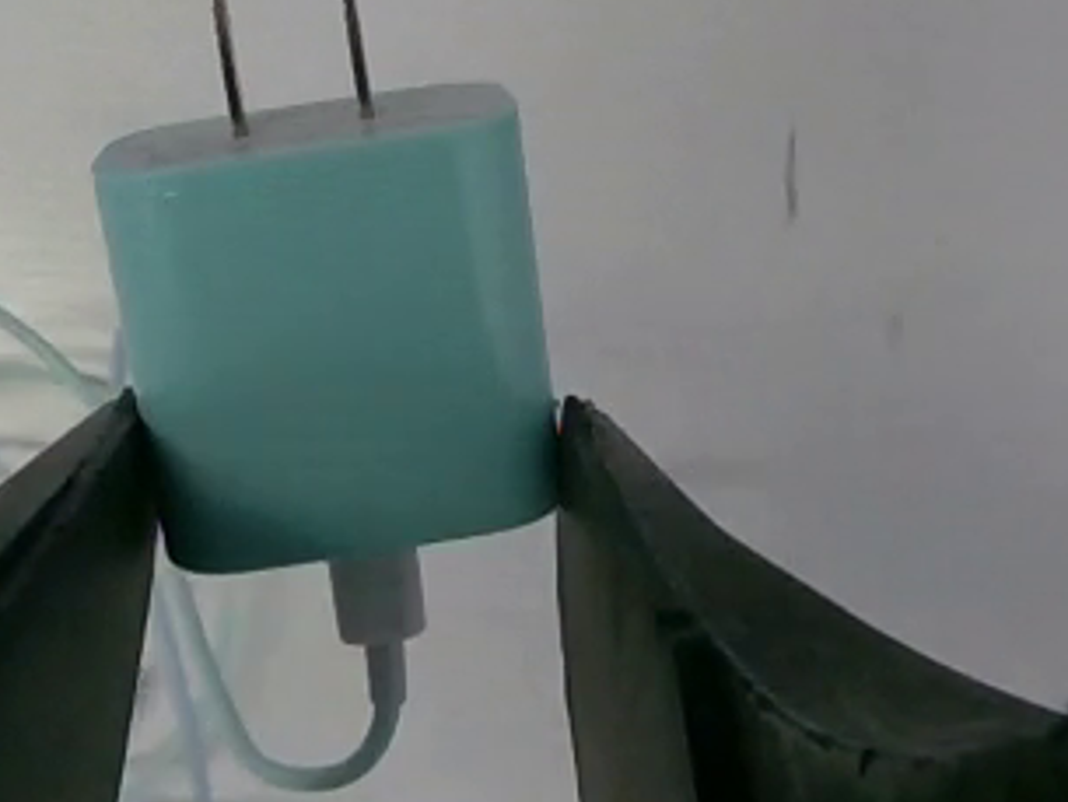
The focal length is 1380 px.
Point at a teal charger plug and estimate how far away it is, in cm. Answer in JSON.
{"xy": [323, 313], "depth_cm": 13.2}
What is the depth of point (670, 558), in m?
0.10
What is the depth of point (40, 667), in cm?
10.1
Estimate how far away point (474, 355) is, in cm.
13.4
